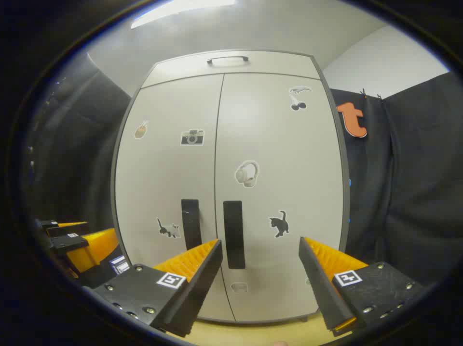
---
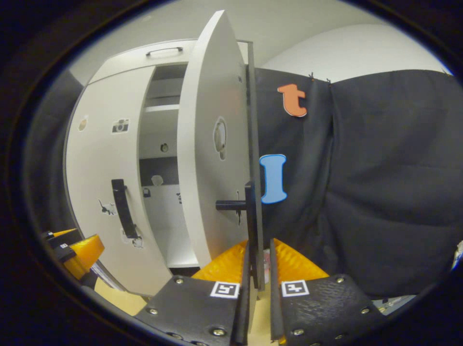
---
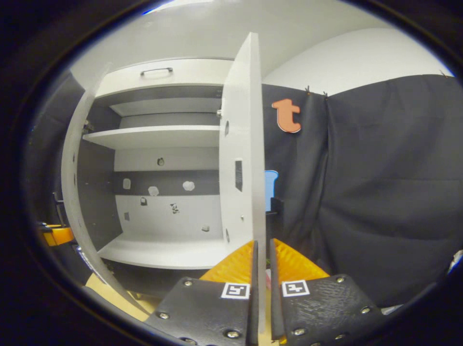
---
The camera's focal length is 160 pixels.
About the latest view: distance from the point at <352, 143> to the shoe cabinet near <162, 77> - 93.0 cm.
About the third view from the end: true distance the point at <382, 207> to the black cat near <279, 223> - 78.4 cm.
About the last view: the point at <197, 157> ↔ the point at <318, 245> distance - 89.3 cm.
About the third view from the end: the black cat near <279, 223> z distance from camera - 25.0 cm.
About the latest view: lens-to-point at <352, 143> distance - 64.5 cm.
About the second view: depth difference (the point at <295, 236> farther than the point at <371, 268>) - 40.4 cm.
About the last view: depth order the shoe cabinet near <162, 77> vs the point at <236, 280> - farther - The shoe cabinet near <162, 77>.
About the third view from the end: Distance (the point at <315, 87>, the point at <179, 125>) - 33.7 cm.
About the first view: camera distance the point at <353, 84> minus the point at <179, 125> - 52.4 cm.
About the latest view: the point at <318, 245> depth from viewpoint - 74.7 cm.
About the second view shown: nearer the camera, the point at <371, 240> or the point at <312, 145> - The point at <371, 240>.
